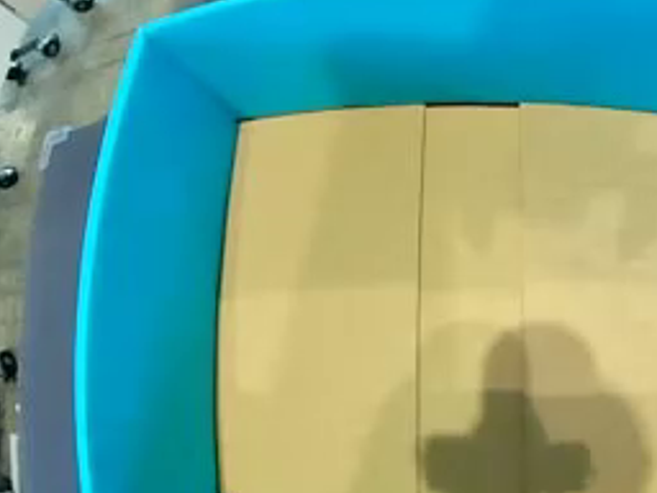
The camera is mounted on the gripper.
Operator: What distance separates the spot at (x=455, y=250) from the spot at (x=329, y=430)? Report lengths in cm. Round it.
Robot: 14 centimetres
Operator: what depth is the spot at (x=478, y=86) at
Report lengths in cm. Round it.
Robot: 35 centimetres
Operator: What's the camera's distance to the spot at (x=329, y=430)? Report lengths in cm. Round it.
Robot: 34 centimetres
